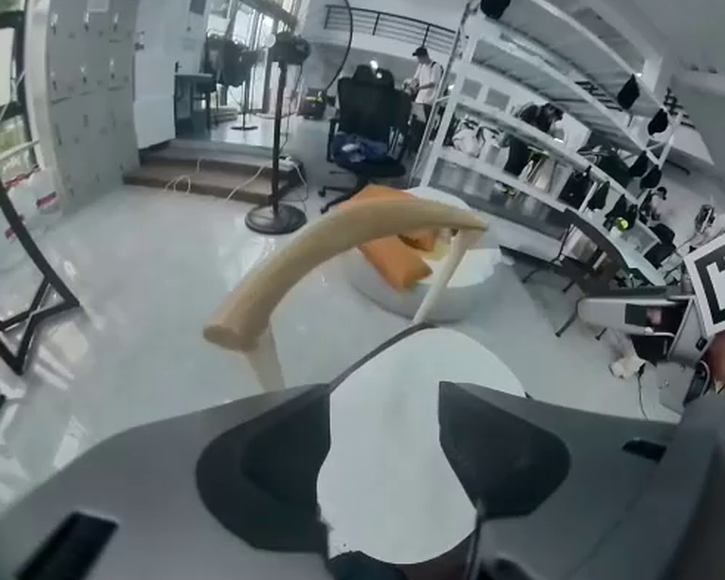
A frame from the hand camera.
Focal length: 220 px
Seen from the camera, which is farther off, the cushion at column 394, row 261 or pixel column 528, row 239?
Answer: Pixel column 528, row 239.
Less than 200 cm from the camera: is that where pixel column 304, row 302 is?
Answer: Yes.
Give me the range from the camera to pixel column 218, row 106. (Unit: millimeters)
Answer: Roughly 2715 mm.
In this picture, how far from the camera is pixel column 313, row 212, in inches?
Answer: Roughly 65.8 in.
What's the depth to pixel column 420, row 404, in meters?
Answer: Roughly 0.347 m.
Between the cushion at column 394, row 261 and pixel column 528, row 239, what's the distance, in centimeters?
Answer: Roughly 183.4 cm.
